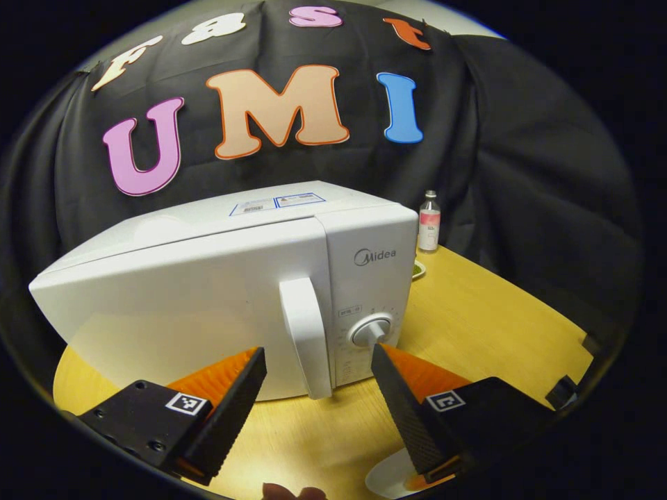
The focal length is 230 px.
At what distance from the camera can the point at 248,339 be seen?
0.485ft

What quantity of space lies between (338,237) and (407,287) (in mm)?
76

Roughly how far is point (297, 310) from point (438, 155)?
0.716 m

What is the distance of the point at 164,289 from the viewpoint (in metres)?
0.113

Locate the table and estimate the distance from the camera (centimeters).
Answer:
(479, 320), 32.7 centimeters

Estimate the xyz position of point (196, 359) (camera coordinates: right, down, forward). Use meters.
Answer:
(-0.117, 0.109, 0.144)

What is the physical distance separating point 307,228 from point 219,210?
122 millimetres

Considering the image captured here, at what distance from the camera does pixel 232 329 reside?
0.140 meters

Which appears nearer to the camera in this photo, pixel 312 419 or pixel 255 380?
pixel 255 380

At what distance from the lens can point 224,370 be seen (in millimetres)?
93

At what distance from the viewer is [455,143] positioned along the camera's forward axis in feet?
1.990

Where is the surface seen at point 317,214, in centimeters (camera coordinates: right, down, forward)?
(-1.1, -2.7, 14.6)

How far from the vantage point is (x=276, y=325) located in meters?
0.148

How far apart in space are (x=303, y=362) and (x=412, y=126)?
0.711m

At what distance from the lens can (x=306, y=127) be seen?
0.474 m

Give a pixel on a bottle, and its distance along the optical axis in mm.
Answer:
(428, 221), 543 mm

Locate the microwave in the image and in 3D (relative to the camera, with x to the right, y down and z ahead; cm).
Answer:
(228, 277), at (-6.3, 1.9, 12.4)

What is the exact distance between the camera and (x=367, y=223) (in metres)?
0.137

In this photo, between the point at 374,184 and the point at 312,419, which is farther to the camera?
the point at 374,184

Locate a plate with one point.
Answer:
(388, 476)
